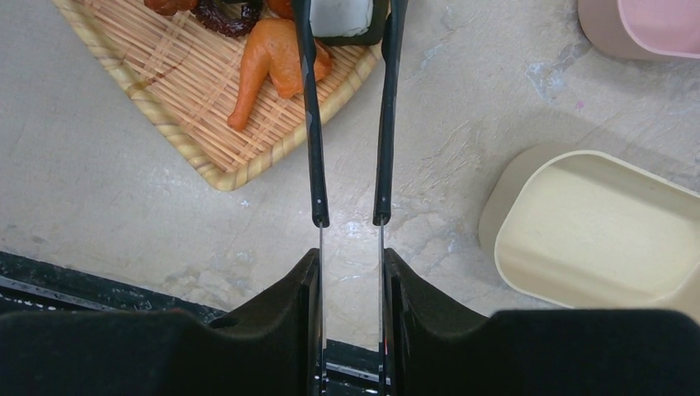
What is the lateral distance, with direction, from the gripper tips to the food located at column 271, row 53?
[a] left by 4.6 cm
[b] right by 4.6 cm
[a] left by 4.6 cm
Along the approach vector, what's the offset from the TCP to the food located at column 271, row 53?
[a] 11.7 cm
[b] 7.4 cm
[a] 11.7 cm
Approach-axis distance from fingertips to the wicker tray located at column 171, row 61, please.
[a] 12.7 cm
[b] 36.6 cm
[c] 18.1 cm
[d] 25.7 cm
[a] 12.7 cm
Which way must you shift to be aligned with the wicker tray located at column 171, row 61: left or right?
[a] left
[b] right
[a] left
